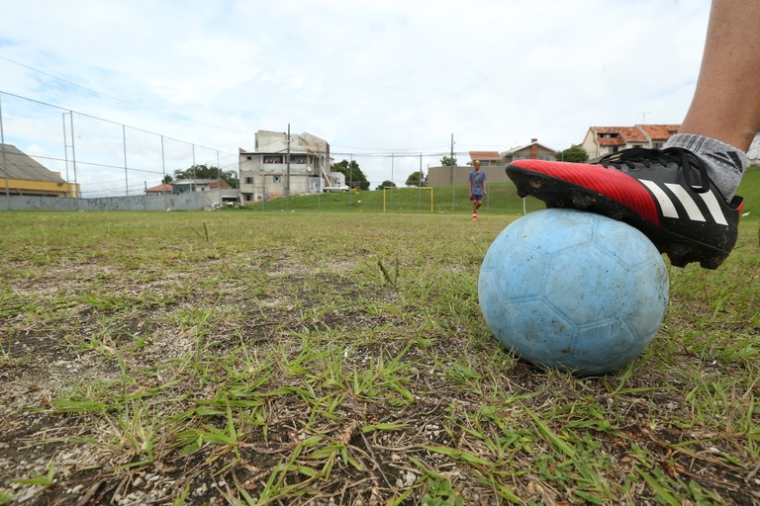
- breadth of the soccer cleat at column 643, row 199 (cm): 9.1
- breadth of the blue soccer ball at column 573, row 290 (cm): 19.2
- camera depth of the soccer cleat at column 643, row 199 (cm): 52.5
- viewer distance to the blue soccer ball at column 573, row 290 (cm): 45.6
